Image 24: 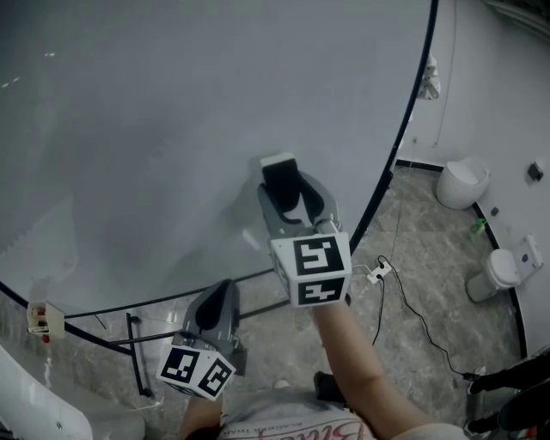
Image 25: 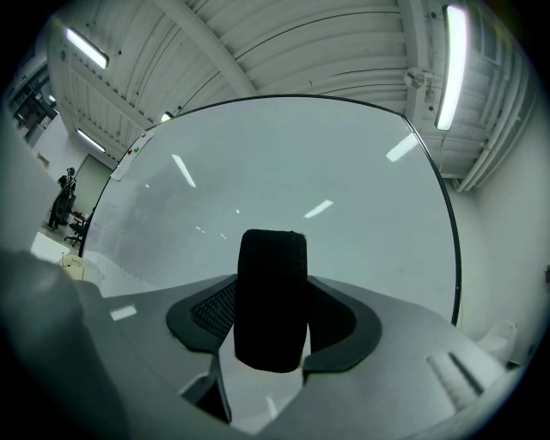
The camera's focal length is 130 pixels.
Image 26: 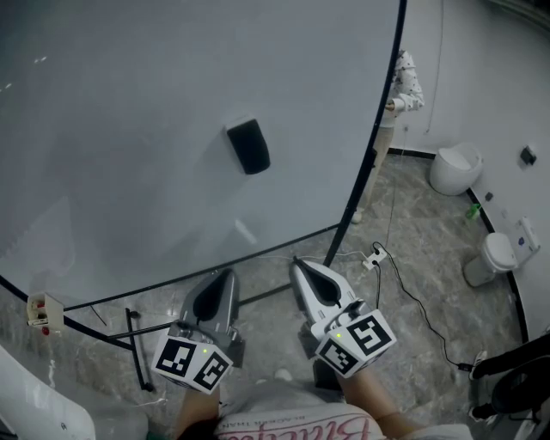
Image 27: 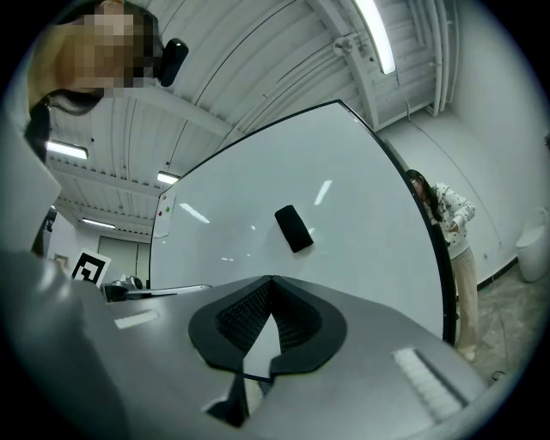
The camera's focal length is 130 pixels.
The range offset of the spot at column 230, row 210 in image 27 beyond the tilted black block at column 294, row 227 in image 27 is 11 cm.
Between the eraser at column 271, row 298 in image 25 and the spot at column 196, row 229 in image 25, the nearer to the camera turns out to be the eraser at column 271, row 298 in image 25.
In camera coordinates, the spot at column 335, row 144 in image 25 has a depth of 19 cm.
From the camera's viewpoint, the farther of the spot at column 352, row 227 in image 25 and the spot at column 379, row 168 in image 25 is the spot at column 379, row 168 in image 25.
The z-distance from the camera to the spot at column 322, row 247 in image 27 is 28 cm.
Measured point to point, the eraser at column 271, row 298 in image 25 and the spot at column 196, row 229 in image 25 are 14 cm apart.
